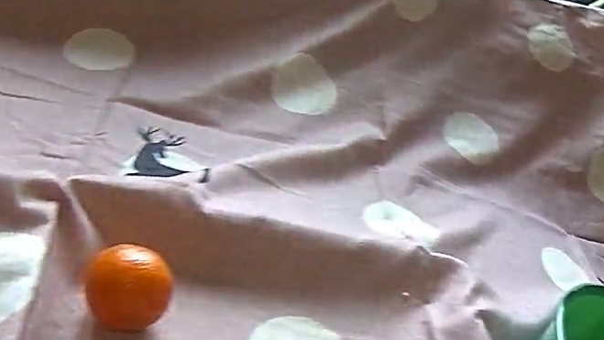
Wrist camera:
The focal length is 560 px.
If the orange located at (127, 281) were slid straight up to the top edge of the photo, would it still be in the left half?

yes

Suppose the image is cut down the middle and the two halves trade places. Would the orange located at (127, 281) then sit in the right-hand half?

yes

